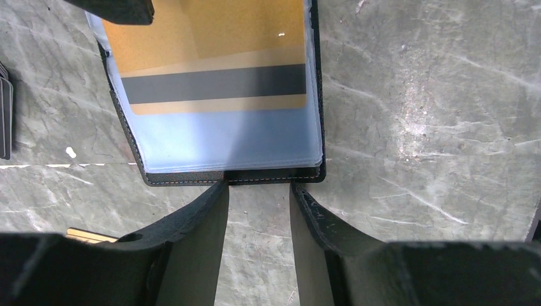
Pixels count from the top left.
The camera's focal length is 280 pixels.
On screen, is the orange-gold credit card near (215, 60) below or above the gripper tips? above
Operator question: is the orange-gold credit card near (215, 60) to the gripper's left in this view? yes
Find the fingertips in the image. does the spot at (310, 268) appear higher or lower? lower
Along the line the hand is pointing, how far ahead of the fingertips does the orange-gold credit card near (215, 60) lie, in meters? 0.025 meters
